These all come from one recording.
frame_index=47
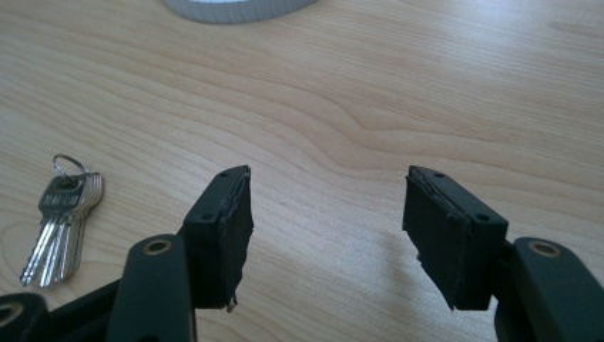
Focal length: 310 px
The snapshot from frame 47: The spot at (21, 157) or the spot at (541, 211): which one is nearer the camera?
spot at (541, 211)
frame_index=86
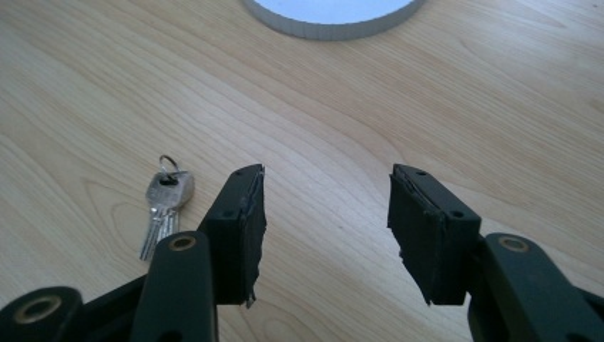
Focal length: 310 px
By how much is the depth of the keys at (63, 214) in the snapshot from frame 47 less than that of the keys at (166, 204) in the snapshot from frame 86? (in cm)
4
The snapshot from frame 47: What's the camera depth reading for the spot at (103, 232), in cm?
15
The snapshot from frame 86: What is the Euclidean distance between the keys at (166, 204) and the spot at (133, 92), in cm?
10
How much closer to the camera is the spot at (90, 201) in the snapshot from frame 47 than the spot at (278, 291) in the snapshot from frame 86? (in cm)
2
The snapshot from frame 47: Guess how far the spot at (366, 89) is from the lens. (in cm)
17
